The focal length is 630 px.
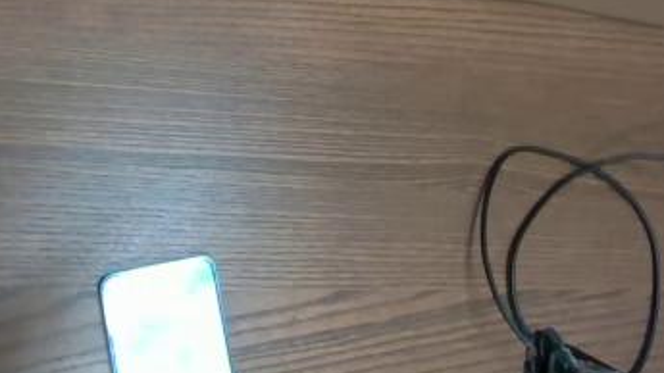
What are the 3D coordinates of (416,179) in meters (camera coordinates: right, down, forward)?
(0.064, -0.006, 0.510)

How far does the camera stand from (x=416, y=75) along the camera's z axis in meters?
0.53

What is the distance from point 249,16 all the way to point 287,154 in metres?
0.11

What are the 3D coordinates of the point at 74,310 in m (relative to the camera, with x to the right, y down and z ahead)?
(-0.161, 0.078, 0.375)

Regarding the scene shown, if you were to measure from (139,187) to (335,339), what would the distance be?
0.18 metres

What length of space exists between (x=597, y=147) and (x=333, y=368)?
0.33 metres

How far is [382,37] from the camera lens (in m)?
0.51

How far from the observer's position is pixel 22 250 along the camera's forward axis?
14.38 inches

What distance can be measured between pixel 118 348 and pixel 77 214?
0.289 feet

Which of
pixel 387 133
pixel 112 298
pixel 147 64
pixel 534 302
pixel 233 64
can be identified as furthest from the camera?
pixel 534 302

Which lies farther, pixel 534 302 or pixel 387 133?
pixel 534 302

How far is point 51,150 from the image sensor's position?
381 mm

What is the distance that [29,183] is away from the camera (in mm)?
372

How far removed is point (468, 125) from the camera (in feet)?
1.78

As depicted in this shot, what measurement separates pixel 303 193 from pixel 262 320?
3.74 inches

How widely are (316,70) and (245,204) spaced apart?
0.12 m

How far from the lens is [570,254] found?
22.51 inches

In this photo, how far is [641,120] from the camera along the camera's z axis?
2.096ft

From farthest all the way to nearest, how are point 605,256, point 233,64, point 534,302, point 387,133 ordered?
point 605,256, point 534,302, point 387,133, point 233,64

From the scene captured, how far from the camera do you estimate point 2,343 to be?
35.4 cm

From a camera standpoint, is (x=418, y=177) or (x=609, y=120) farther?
(x=609, y=120)

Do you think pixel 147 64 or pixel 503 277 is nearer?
pixel 147 64

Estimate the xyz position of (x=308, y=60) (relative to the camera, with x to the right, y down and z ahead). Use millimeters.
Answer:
(-19, -97, 480)
